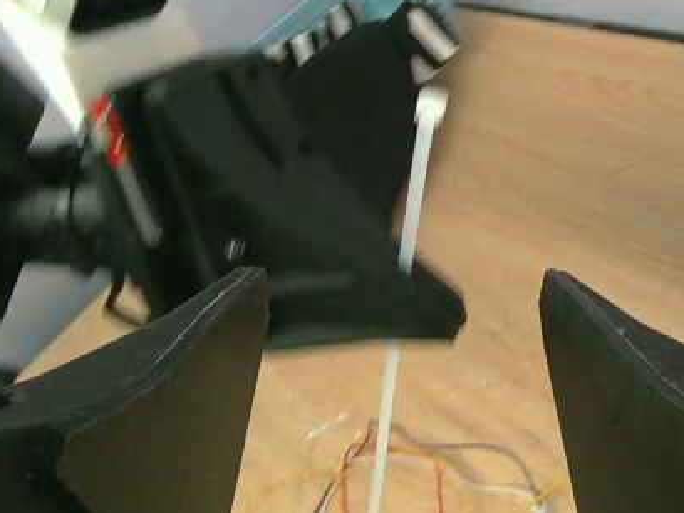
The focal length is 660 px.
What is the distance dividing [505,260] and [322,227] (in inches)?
15.18

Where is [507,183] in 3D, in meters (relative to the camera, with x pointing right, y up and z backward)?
(0.161, 0.071, -0.627)

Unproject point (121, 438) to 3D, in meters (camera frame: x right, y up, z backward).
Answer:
(-0.024, -0.020, -0.079)

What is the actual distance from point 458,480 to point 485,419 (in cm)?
4.8

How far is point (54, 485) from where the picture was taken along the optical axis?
66 millimetres

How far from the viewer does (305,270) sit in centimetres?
23.0

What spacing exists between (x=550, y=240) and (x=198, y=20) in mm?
540

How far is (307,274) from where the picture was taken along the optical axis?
9.07 inches

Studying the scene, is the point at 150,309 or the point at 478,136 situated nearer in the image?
the point at 150,309

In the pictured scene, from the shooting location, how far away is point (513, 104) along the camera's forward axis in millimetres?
685

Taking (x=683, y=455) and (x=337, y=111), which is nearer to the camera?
(x=683, y=455)

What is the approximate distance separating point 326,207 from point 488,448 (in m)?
0.324

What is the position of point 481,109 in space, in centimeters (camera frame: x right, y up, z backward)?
(15.4, 16.2, -70.4)

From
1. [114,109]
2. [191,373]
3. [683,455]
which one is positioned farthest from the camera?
[114,109]

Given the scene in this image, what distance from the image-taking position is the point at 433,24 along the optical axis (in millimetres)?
726

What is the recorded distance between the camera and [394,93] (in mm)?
696

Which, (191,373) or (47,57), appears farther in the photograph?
(47,57)

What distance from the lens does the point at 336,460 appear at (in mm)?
545

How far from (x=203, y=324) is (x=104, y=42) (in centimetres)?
15.3

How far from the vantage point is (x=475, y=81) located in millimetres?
739

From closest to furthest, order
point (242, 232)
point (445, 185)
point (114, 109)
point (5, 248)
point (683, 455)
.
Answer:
1. point (683, 455)
2. point (114, 109)
3. point (242, 232)
4. point (5, 248)
5. point (445, 185)

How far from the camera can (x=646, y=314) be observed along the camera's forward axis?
48.0 cm
